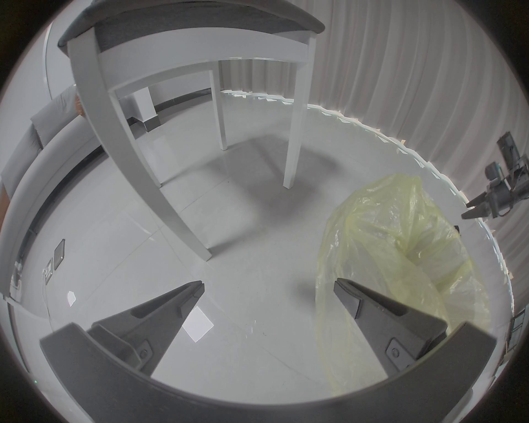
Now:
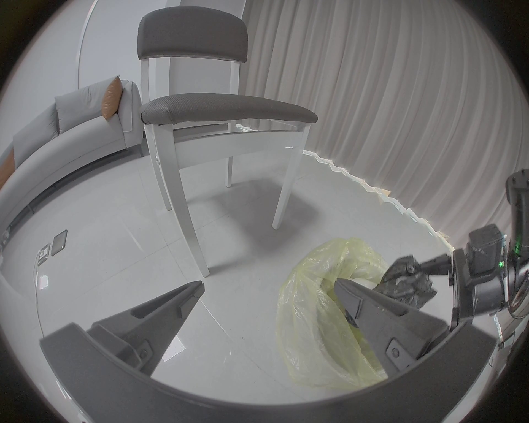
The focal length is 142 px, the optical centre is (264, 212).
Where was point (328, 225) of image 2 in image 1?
[349, 179]
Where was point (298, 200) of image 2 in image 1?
[310, 154]
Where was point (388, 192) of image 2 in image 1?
[405, 143]
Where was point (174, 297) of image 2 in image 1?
on the gripper
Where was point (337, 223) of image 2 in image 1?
[360, 176]
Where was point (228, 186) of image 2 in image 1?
[224, 148]
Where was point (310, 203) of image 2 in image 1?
[325, 156]
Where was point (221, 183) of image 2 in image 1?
[215, 147]
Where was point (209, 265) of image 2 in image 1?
[209, 245]
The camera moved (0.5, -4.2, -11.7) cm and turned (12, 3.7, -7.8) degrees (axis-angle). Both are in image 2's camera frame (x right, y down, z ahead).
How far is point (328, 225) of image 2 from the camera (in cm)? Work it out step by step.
In image 1: (349, 179)
Lens distortion: too large to triangulate
Depth by eye ≈ 66.9 cm
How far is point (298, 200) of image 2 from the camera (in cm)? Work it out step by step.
In image 1: (310, 154)
Lens distortion: small
Without the rotation = (310, 154) rotated by (-12, -3.7, 7.8) degrees = (303, 193)
Shift in y = 193 − 200 = -7 px, too small to triangulate
Depth by eye ≈ 78.1 cm
